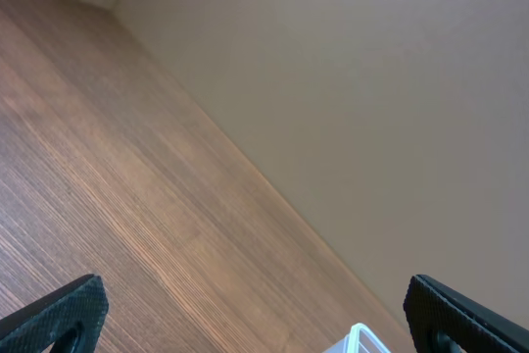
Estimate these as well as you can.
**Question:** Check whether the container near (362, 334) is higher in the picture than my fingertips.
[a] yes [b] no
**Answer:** [b] no

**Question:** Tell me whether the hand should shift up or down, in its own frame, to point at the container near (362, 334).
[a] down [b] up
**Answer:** [a] down

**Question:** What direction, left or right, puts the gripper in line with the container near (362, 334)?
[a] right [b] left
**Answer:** [a] right

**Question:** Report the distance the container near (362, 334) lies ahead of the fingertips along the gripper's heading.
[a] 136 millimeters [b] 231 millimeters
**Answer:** [a] 136 millimeters

